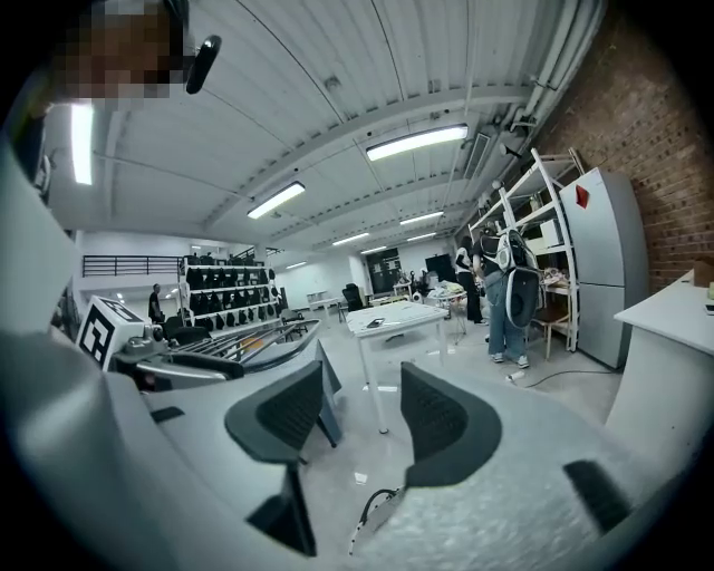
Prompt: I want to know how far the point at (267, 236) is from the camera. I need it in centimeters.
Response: 441 centimetres

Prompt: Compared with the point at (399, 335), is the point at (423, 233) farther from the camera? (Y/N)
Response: Y

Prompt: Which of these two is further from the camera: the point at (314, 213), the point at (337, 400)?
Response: The point at (314, 213)

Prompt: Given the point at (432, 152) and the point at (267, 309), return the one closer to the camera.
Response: The point at (432, 152)

